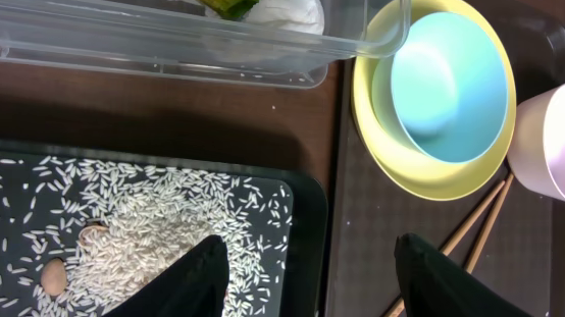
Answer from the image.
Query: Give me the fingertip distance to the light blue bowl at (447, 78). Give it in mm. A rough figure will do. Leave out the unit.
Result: 270
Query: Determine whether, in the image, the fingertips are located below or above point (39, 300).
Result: above
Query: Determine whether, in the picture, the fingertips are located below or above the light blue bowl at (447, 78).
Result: below
